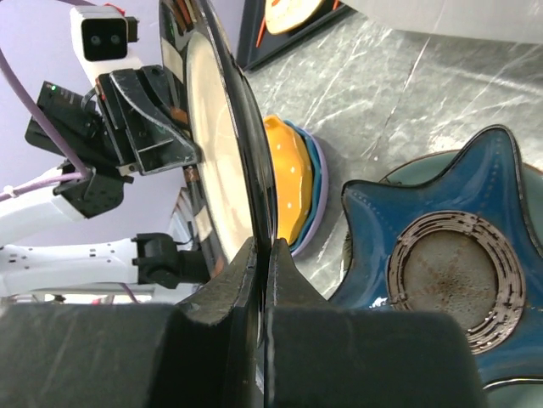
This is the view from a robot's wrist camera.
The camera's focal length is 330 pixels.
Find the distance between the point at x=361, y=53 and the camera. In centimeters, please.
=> Approximately 42.9 cm
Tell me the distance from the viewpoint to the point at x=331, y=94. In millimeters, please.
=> Approximately 462 mm
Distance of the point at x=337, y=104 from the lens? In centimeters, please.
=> Approximately 44.9 cm
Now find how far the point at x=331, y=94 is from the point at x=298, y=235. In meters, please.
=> Approximately 0.203 m
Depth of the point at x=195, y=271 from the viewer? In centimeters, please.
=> Approximately 61.0 cm
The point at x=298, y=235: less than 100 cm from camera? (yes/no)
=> Yes
